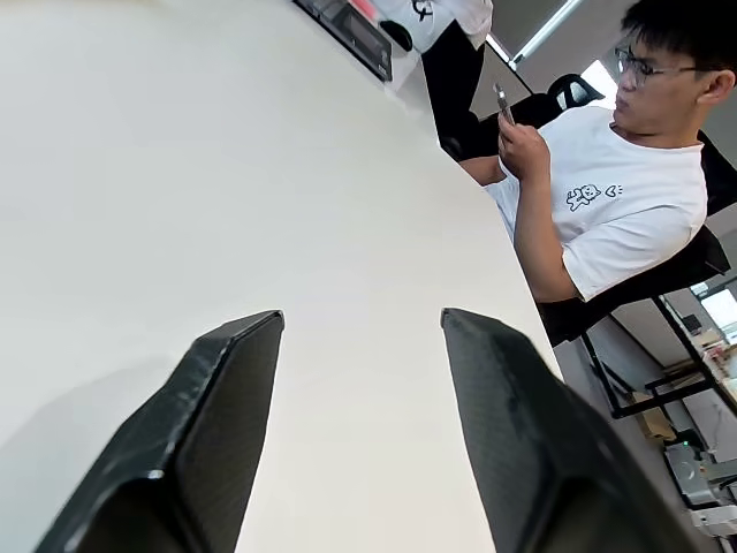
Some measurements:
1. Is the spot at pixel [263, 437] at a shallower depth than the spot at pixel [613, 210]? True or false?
True.
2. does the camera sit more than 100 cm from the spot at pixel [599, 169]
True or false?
False.
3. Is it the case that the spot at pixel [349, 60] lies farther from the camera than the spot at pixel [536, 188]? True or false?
False.
